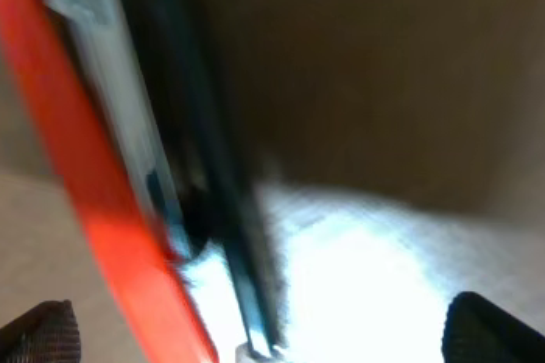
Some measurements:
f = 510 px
Before grasping the red plastic box cutter at pixel (147,165), what lateral and vertical alignment move is needed? Answer in a sentence.
Aligning the claw with the red plastic box cutter at pixel (147,165) in the end effector's frame takes 0.9 inches to the left and 0.9 inches up.
How far must you still advance to be level with the red plastic box cutter at pixel (147,165)? Answer in a sentence.
The approach-axis offset between the TCP and the red plastic box cutter at pixel (147,165) is 1.0 inches.
